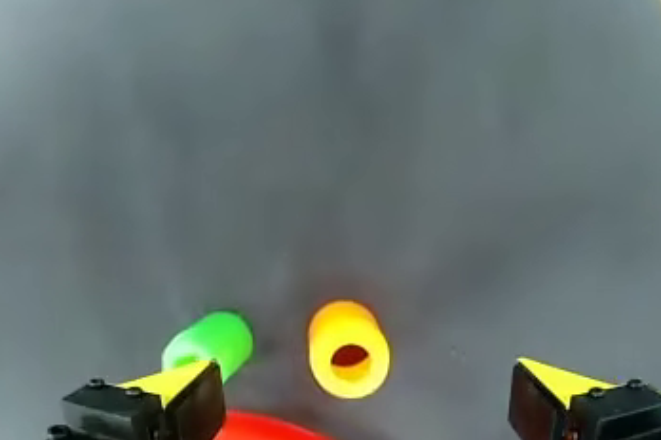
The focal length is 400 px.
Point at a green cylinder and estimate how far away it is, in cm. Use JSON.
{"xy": [221, 338], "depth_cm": 14.5}
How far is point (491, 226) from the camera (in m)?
0.194
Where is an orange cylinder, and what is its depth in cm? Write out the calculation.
Position in the image: (348, 344)
Endpoints: (308, 348), (388, 348)
Span in pixels = 388 − 308 = 80 px
Physical span ≈ 2.8 cm
Distance = focal length × physical span ÷ span in pixels = 400 × 2.8 ÷ 80 = 14.0 cm
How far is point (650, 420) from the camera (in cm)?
6.3
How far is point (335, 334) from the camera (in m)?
0.132
